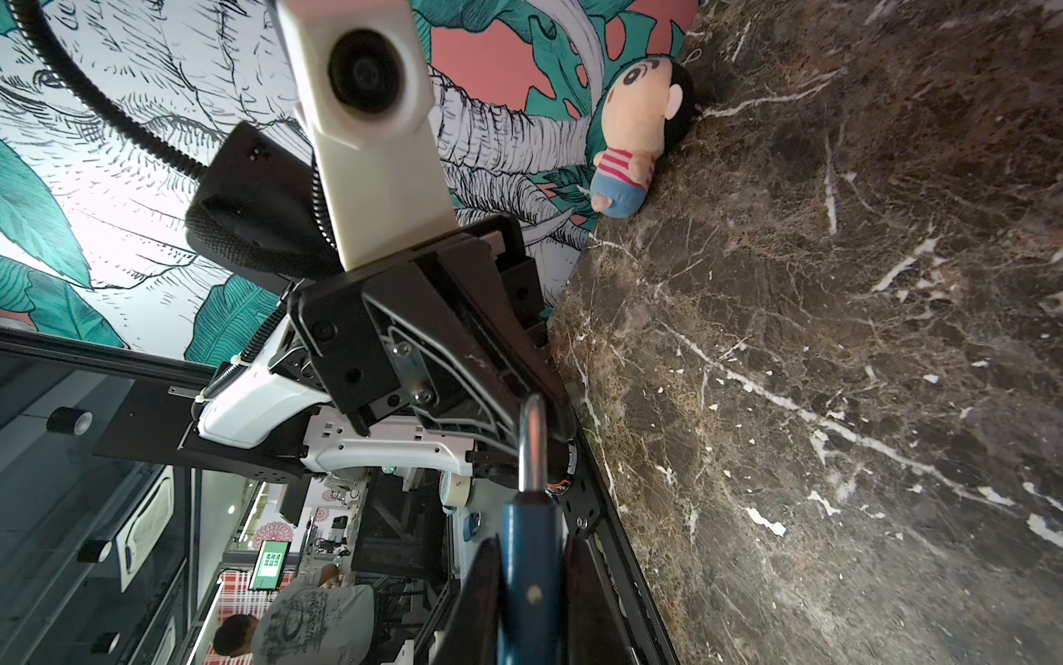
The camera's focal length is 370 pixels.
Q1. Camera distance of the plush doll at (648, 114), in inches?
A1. 17.2

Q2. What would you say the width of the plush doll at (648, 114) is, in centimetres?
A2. 9.3

